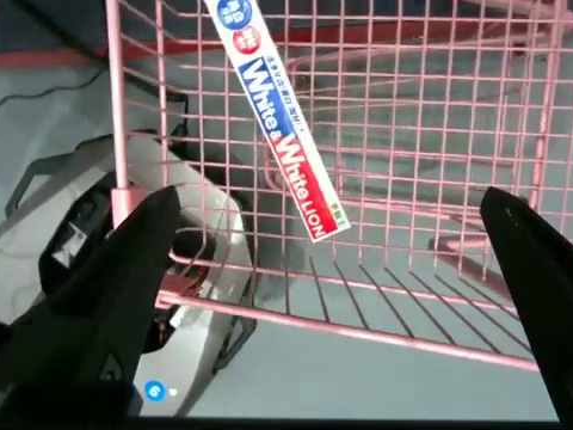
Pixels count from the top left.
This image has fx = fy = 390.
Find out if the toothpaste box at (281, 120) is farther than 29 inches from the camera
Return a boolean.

false

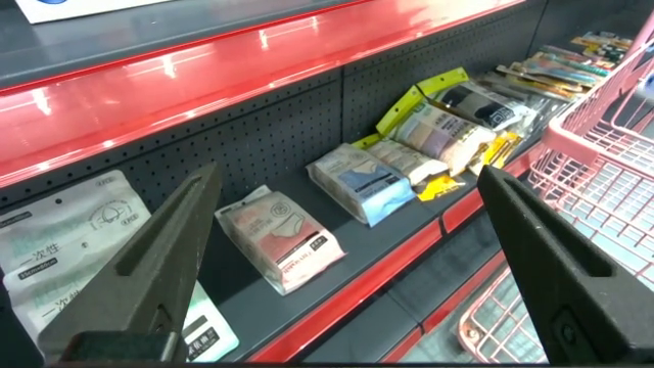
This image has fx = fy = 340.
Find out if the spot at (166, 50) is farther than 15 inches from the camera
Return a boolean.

false

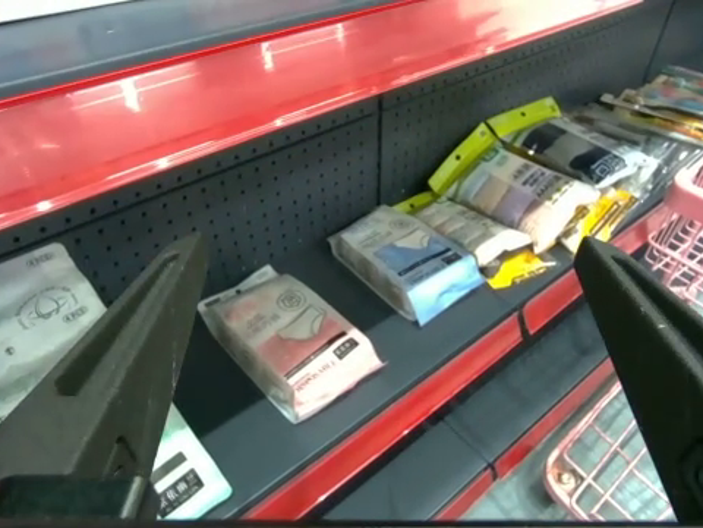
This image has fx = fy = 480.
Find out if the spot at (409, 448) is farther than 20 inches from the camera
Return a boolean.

true

